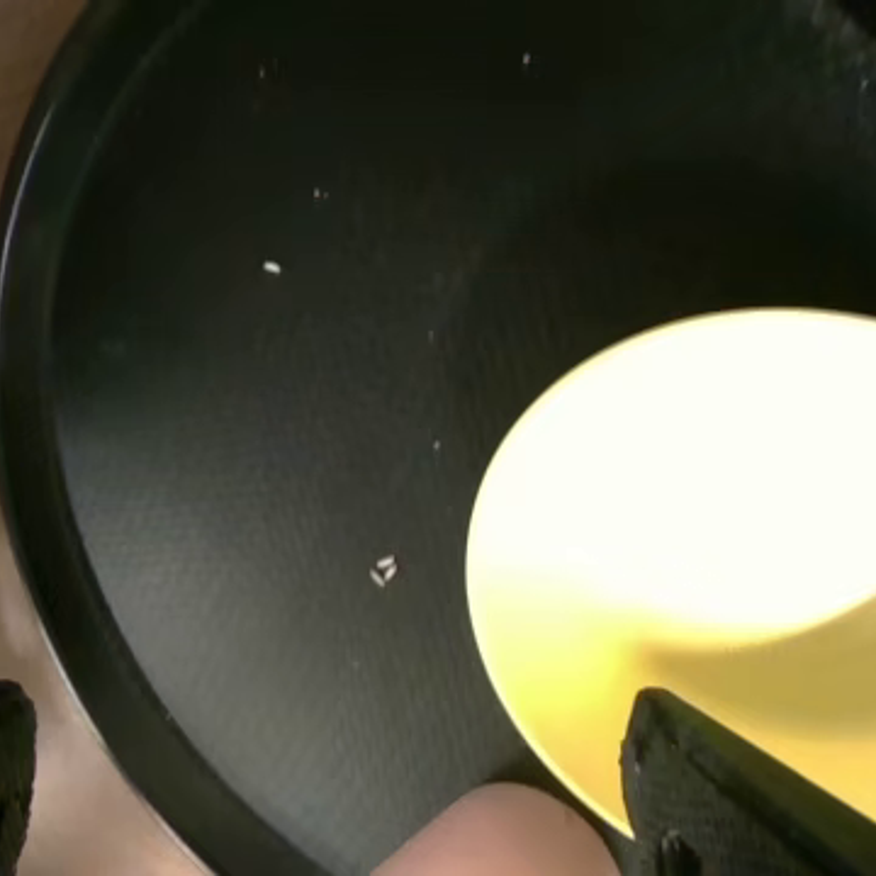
What lateral and vertical jog brings the TCP onto the line toward the round tray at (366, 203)?
A) right by 11 mm, down by 37 mm B) right by 11 mm, up by 37 mm
B
Along the gripper's pointing direction, how far is the fingertip plane from the round tray?
A) 171 mm B) 631 mm C) 328 mm D) 89 mm
A
